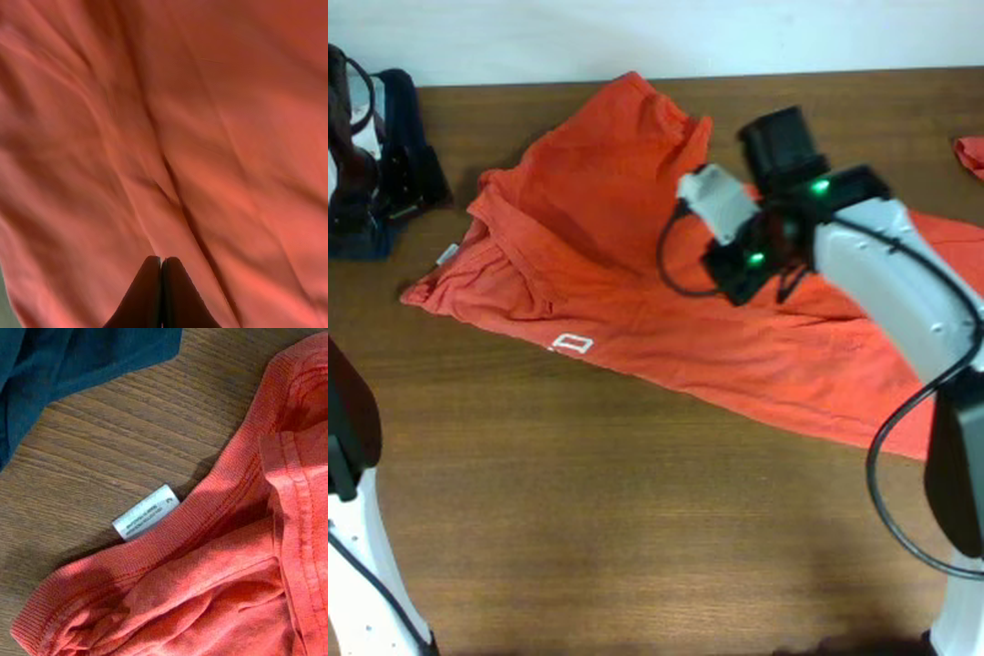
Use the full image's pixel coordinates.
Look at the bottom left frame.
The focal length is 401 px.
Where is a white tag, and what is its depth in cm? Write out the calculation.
Position in the image: (146, 511)
Endpoints: (119, 533), (175, 493)
Apparent size = √((175 - 119)² + (533 - 493)²) = 69 px
Actual size ≈ 3.4 cm
Depth = focal length · actual size / apparent size = 401 · 3.4 / 69 = 19.8 cm
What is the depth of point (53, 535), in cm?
19.2
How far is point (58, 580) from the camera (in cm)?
19.2
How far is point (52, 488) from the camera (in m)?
0.18
